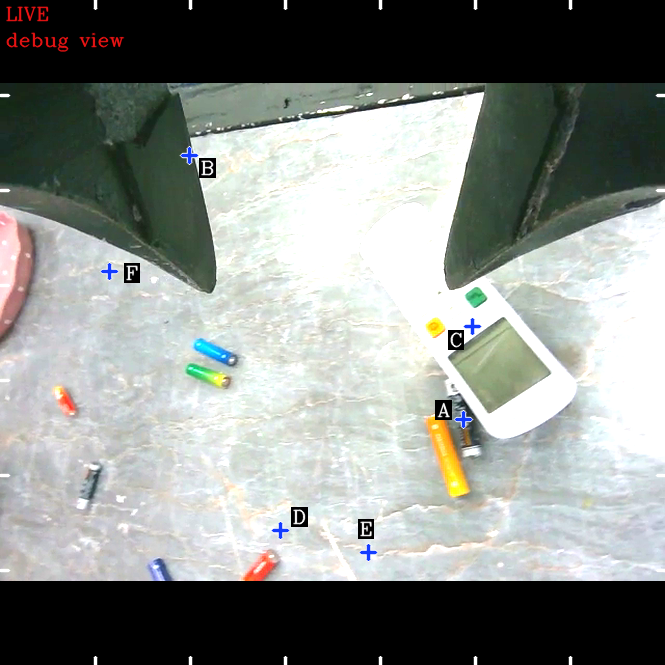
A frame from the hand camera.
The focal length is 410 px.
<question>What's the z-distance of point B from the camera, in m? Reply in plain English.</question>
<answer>Its depth is about 0.12 metres.</answer>
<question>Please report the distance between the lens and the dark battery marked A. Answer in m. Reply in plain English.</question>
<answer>It's 0.22 metres away.</answer>
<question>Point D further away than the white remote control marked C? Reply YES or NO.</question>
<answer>YES</answer>
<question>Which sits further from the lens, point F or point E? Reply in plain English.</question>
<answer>Point F, I'd say.</answer>
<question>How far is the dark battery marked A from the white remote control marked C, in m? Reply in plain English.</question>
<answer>About 0.05 metres.</answer>
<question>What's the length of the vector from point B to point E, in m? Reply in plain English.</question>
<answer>Around 0.23 metres, point to point.</answer>
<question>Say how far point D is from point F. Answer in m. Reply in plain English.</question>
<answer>roughly 0.33 metres</answer>
